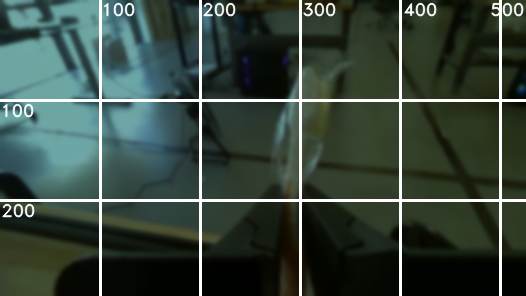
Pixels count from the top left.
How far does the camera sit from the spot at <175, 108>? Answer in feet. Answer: About 8.6 feet.
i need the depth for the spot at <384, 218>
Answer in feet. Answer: 4.6 feet.
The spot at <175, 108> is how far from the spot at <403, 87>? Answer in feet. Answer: Just about 7.9 feet.
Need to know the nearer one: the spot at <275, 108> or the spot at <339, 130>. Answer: The spot at <339, 130> is closer.
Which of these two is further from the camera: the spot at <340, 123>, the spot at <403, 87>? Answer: The farther one is the spot at <403, 87>.
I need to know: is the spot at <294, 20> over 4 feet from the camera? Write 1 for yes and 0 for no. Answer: 1
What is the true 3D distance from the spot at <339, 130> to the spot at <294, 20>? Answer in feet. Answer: 4.6 feet or so.
